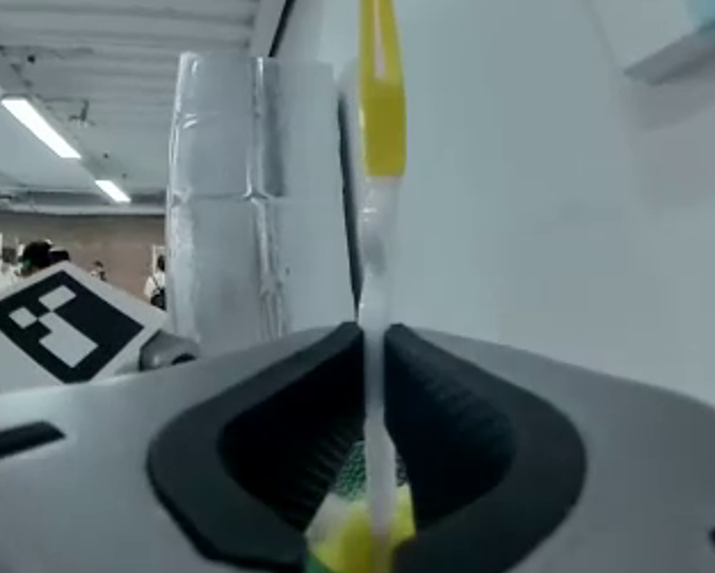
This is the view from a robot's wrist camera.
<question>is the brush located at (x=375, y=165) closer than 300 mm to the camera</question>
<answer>Yes</answer>
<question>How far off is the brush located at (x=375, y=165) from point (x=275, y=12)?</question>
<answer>Approximately 1816 mm</answer>
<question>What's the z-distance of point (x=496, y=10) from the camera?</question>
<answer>Approximately 301 mm</answer>
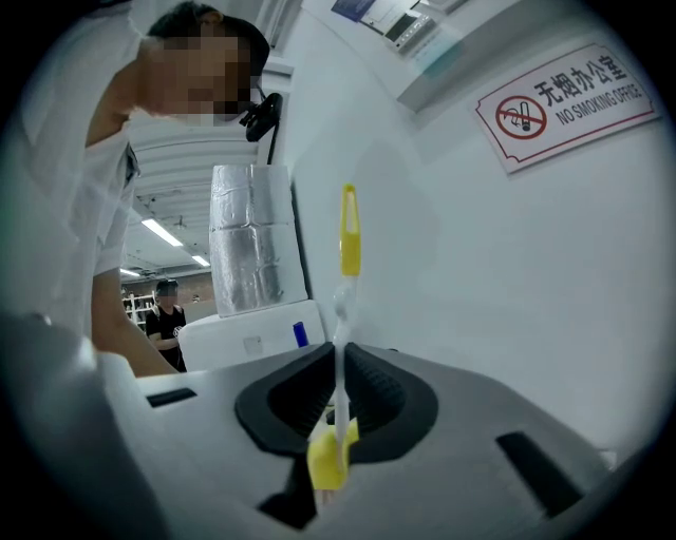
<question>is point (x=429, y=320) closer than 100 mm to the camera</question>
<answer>No</answer>
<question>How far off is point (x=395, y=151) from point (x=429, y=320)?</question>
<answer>Approximately 305 mm</answer>
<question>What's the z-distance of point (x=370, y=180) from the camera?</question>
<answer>Approximately 315 mm</answer>
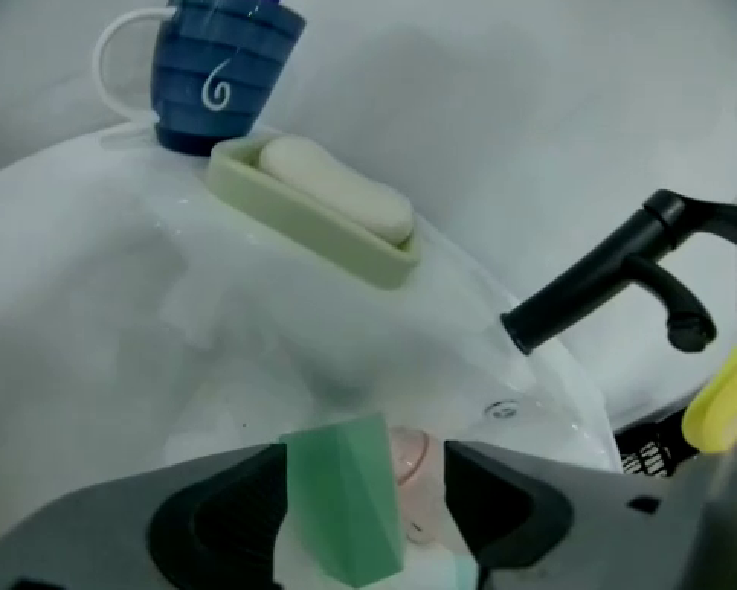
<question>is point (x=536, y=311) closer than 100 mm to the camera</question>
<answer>No</answer>
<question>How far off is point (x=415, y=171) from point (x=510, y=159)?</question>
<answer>Approximately 93 mm</answer>
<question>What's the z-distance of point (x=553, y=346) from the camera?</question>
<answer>Approximately 231 mm</answer>
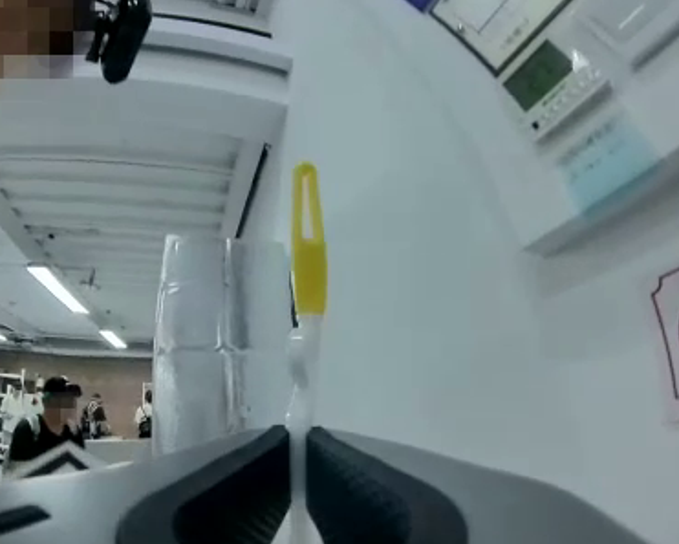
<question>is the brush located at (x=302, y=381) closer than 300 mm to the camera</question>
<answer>Yes</answer>
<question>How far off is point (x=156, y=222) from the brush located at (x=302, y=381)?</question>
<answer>Approximately 2457 mm</answer>
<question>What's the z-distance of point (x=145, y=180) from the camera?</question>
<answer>Approximately 1583 mm</answer>
